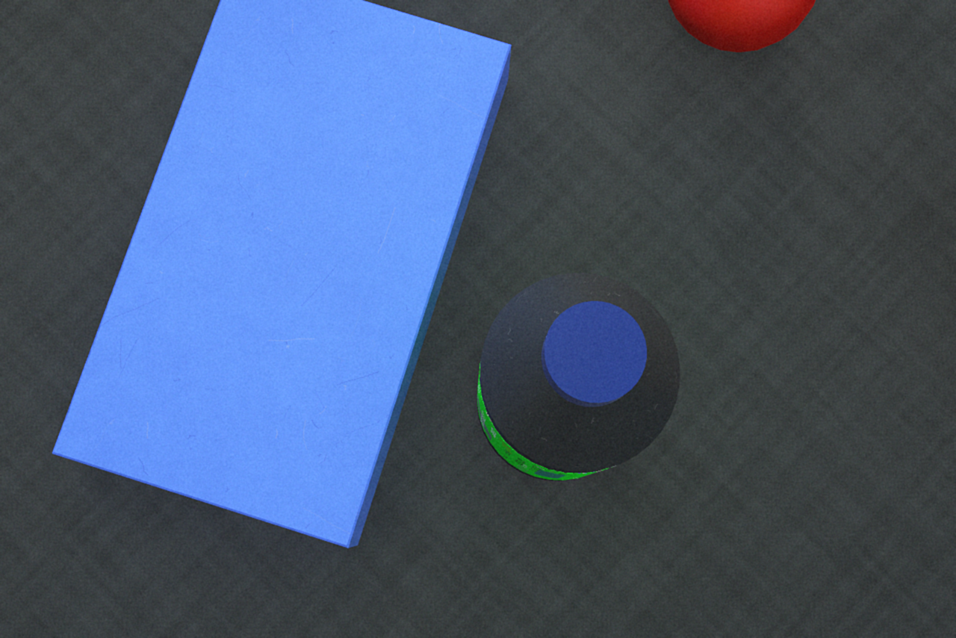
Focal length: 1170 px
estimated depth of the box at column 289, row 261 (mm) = 459
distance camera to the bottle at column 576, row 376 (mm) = 340
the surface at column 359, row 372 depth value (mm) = 452
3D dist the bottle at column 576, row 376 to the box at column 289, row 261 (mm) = 162
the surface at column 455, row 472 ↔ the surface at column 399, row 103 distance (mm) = 153
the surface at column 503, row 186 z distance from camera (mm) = 507
